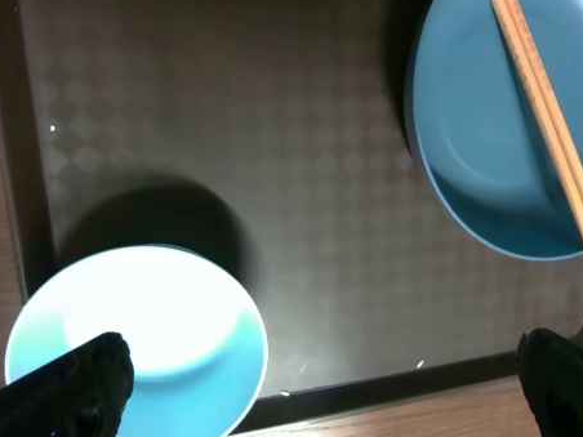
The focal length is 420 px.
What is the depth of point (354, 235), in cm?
27.1
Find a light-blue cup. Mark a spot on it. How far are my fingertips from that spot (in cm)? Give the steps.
Where the fingertips would meet: pixel (317, 353), depth ≈ 9.5 cm
Light-blue cup: pixel (147, 293), depth ≈ 24.0 cm
Ahead = object depth − fingertip depth = 24.0 − 9.5 = 14.5 cm
Right of the fingertips ≈ -9.9 cm
Down from the fingertips ≈ 1.7 cm
Distance = √(ahead² + right² + down²) = √(14.5² + (-9.9)² + 1.7²) = 17.6 cm
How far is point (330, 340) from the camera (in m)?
0.280
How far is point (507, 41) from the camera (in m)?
0.263
